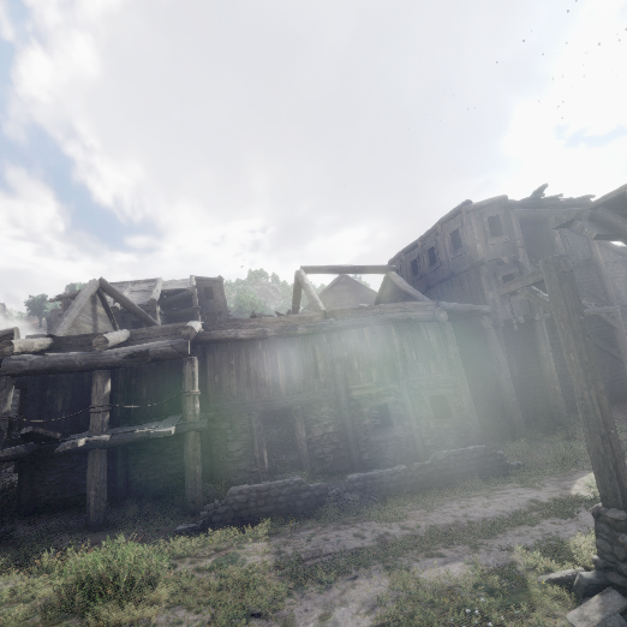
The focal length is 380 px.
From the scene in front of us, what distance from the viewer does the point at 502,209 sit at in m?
17.6

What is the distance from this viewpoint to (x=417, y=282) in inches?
879

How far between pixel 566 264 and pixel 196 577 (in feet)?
25.1

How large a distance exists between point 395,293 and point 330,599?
15190 millimetres

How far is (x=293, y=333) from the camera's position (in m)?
14.1

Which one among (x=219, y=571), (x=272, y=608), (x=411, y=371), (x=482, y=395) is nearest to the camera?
(x=272, y=608)

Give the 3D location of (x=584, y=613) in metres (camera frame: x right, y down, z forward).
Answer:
(3.43, 3.80, 4.61)

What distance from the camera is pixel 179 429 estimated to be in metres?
10.7

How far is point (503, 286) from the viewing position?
6635 millimetres

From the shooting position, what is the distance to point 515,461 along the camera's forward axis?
11435mm

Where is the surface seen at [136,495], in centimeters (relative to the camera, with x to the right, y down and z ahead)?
(-529, 549, 1191)

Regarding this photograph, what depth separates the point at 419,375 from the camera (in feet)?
47.8

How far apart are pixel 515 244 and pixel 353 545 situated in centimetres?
1525

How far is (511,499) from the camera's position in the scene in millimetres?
8614

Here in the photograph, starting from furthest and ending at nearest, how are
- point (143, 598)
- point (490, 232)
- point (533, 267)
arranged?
point (490, 232)
point (533, 267)
point (143, 598)

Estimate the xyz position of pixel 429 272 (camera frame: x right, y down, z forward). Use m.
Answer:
(6.42, -2.26, 20.76)

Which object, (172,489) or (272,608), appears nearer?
(272,608)

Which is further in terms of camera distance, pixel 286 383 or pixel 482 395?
pixel 482 395

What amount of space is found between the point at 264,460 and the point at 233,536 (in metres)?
4.58

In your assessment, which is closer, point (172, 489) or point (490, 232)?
point (172, 489)

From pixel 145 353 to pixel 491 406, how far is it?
17.2 metres

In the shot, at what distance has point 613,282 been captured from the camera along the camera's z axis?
820 inches

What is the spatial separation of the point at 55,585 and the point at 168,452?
6.22 metres
